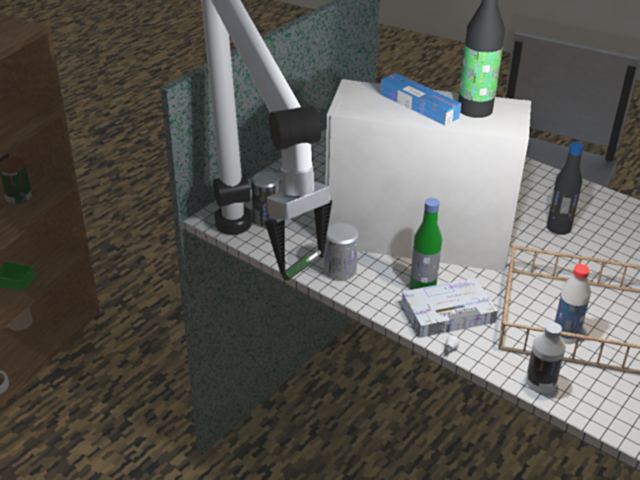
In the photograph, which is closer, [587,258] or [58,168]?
[587,258]

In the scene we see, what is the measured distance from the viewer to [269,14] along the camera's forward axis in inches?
206.17

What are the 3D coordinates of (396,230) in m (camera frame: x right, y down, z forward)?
(0.172, -0.021, 2.062)

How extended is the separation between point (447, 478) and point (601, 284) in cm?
91.1

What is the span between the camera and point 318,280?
6.673 feet

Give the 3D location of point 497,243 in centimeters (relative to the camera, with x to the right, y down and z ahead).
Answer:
(39.3, 0.8, 202.5)

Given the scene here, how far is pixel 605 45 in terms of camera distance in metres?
4.638

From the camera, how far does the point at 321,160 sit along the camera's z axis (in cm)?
242.6

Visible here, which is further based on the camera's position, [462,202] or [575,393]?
[462,202]

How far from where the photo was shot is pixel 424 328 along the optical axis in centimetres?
187.9

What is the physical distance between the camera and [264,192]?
212.1cm

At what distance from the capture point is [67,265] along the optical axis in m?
2.975

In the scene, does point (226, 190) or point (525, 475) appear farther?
point (525, 475)

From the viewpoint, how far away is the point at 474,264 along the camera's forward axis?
207.3cm

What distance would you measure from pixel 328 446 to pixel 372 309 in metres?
0.928

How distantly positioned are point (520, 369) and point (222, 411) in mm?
1155

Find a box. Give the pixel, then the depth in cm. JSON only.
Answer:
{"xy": [420, 99], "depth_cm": 191.4}

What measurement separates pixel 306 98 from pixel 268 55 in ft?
2.489
